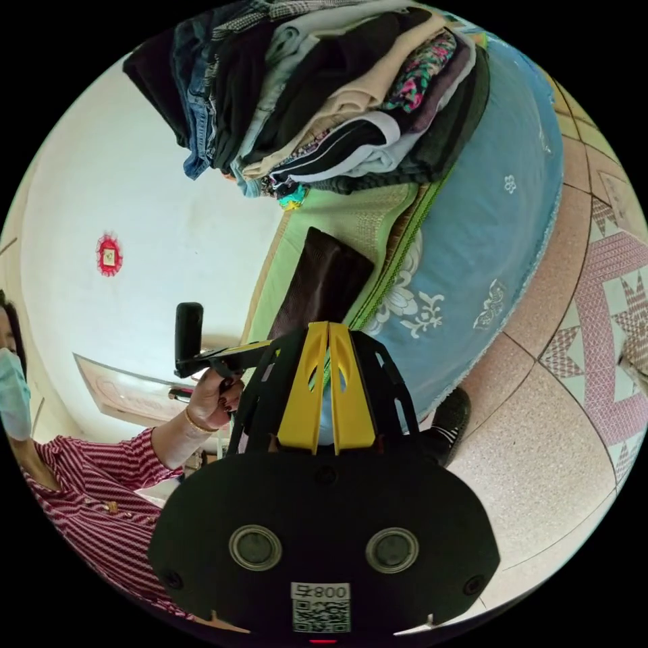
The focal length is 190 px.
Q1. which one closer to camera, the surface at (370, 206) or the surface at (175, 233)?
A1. the surface at (370, 206)

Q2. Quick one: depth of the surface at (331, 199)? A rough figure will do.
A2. about 496 mm

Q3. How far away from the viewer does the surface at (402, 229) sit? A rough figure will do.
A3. about 230 mm

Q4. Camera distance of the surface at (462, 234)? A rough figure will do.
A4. about 214 mm

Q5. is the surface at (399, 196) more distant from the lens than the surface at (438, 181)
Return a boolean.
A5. true

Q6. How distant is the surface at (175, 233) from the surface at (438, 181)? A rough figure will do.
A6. about 1565 mm

